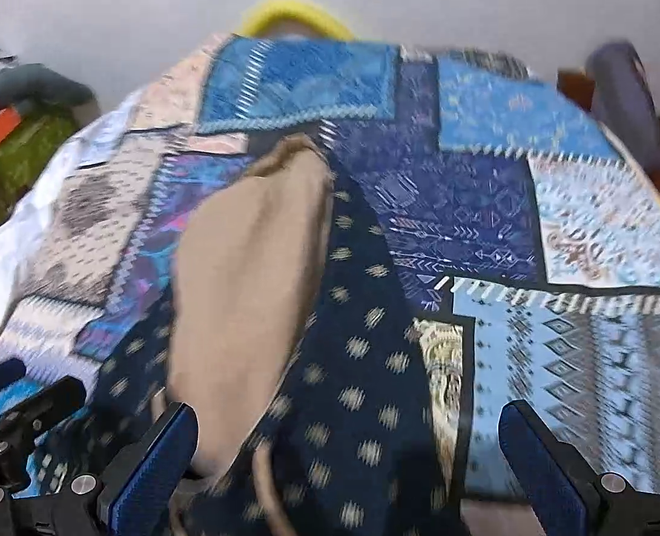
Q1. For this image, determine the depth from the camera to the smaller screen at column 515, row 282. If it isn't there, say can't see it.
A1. can't see it

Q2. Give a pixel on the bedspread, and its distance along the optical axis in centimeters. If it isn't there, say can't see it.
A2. column 585, row 264, 22.1 centimetres

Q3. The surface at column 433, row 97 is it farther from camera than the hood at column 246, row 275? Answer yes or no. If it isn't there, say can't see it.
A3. Yes.

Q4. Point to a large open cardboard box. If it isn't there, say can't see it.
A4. can't see it

